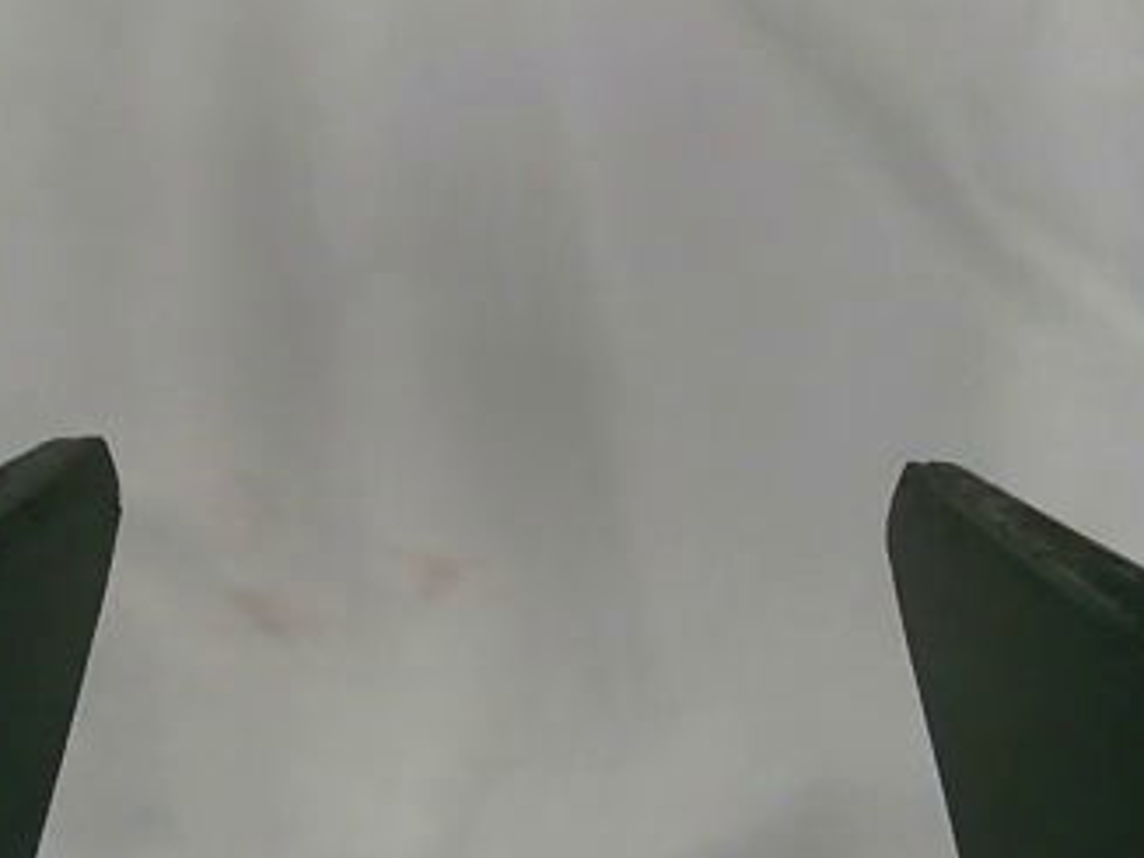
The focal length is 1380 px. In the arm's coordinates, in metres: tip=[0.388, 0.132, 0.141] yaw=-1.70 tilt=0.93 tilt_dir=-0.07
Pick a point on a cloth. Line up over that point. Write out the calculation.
Cloth: pixel (540, 33)
Going straight down, the gripper lands at: (553, 452)
Error right in the picture ≈ -0.003 m
Error up in the picture ≈ 0.086 m
Picture right, in the arm's axes = (cos(yaw), sin(yaw)) = (cos(-1.70), sin(-1.70)) = (-0.129, -0.992)
Picture up, in the arm's axes = (-sin(yaw), cos(yaw)) = (0.992, -0.129)
Move = error right · picture right + error up · picture up = -0.003 · (-0.129, -0.992) + 0.086 · (0.992, -0.129) = (0.086, -0.008) m
Goal = tip + move = (0.388, 0.132) + (0.086, -0.008) = (0.474, 0.124) m
Distance to move = √(0.086² + (-0.008)²) = 0.086 m
Lined up to begin with (within 0.02 m)? 0.086 ≥ 0.02, so no
